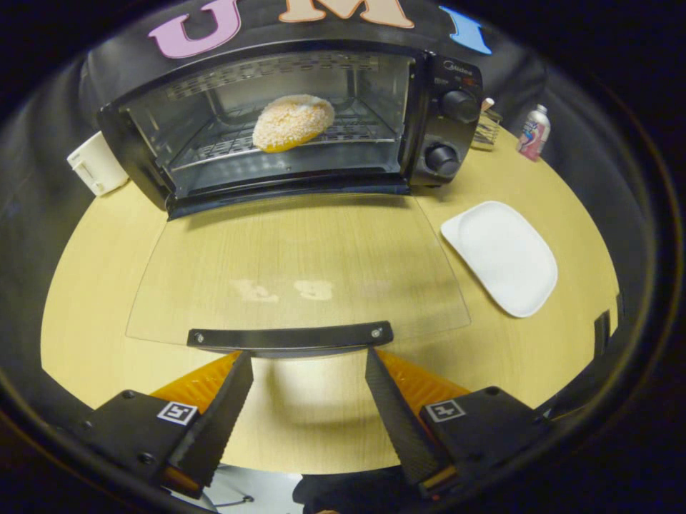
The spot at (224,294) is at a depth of 18.4 centimetres.
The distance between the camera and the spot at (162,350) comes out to 14.5 centimetres.
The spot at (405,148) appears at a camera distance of 19.9 centimetres.
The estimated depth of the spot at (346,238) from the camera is 22.1 centimetres.
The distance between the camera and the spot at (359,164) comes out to 23.0 centimetres.
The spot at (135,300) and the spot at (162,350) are 8.2 centimetres apart.
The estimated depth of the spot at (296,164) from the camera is 22.2 centimetres.
